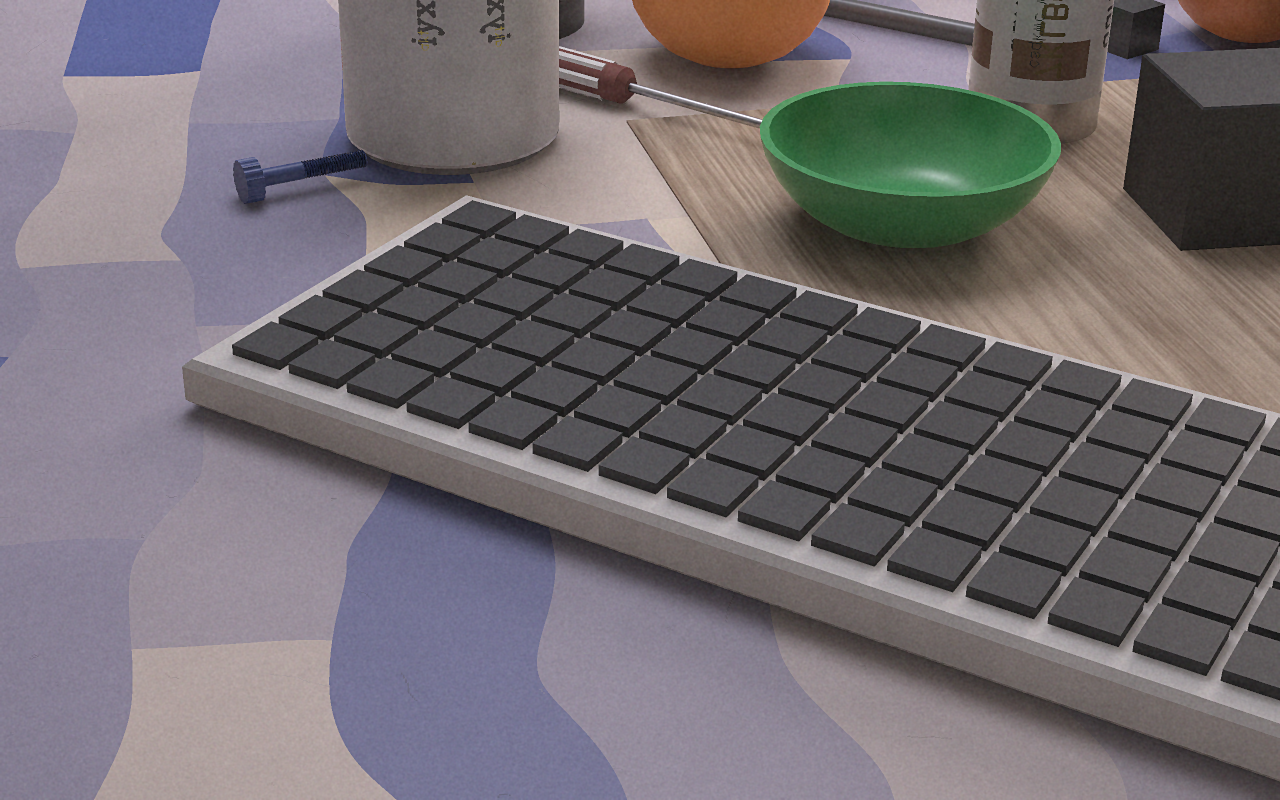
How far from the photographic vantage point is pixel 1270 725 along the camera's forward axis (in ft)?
1.348

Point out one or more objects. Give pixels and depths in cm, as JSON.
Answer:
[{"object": "bowl", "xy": [908, 158], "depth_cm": 67.6}, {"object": "keyboard", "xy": [807, 458], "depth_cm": 49.1}]

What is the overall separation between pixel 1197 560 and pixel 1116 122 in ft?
1.010

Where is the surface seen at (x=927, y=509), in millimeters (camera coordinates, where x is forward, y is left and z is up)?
(478, -68, -26)

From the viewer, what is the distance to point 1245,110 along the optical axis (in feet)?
2.018

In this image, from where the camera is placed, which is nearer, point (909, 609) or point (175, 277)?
point (909, 609)

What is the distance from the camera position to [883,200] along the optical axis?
60.1 centimetres

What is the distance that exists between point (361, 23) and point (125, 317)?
0.449ft

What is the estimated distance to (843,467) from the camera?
1.601 ft

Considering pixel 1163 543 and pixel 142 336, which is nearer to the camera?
pixel 1163 543

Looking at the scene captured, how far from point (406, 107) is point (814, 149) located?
0.442 feet

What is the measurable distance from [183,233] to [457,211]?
0.092 m

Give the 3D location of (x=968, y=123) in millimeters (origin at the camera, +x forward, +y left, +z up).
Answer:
(672, -109, 91)

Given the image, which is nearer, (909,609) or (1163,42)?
(909,609)

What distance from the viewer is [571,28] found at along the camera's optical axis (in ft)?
2.635

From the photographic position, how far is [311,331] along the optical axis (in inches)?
21.53

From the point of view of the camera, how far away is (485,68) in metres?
0.662

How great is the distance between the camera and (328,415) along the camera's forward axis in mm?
515
